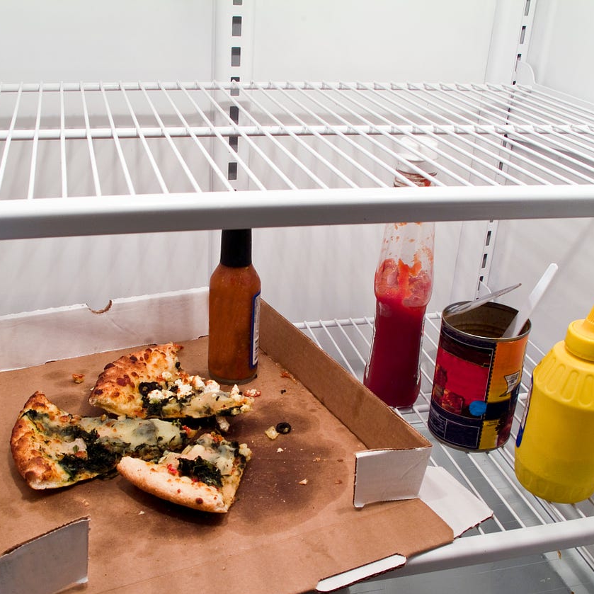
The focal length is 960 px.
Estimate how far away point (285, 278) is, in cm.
99.1
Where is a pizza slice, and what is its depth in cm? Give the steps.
Location: (81, 444)
Endpoints: (11, 446), (187, 438)
Size in pixels = √((187 − 11)² + (446 − 438)²) = 176 px
Actual size ≈ 13.5 cm
Distance from the camera = focal length × actual size / size in pixels = 960 × 13.5 / 176 = 73.6 cm
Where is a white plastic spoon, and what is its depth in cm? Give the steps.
Location: (531, 302)
Endpoints: (508, 337), (556, 264)
Size in pixels = √((556 − 508)² + (337 − 264)²) = 87 px
Actual size ≈ 6.7 cm
Distance from the camera = focal length × actual size / size in pixels = 960 × 6.7 / 87 = 73.9 cm
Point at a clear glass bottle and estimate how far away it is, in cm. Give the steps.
Location: (401, 299)
Endpoints: (391, 404), (418, 149)
Size in pixels = √((418 − 391)² + (404 − 149)²) = 256 px
Actual size ≈ 22.1 cm
Distance from the camera = focal length × actual size / size in pixels = 960 × 22.1 / 256 = 82.9 cm
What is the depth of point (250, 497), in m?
0.700
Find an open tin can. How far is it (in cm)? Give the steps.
Location: (476, 377)
Endpoints: (465, 449), (488, 303)
Size in pixels = √((488 − 465)² + (449 − 303)²) = 148 px
Actual size ≈ 11.7 cm
Distance from the camera = focal length × actual size / size in pixels = 960 × 11.7 / 148 = 75.9 cm
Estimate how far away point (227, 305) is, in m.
0.808
